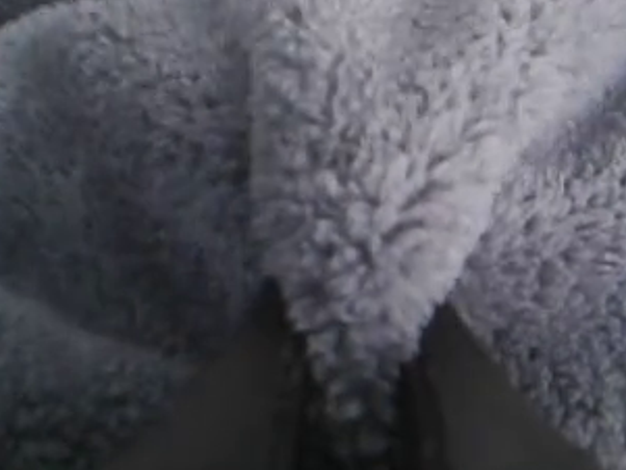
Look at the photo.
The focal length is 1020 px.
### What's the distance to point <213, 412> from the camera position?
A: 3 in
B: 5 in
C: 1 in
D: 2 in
A: 3 in

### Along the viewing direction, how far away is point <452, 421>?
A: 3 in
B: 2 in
A: 3 in

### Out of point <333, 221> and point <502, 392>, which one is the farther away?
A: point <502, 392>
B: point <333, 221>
B: point <333, 221>

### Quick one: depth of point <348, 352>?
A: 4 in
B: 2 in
A: 4 in

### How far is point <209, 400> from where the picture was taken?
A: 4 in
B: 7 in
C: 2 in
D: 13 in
A: 4 in

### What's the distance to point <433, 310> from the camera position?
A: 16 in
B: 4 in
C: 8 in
B: 4 in

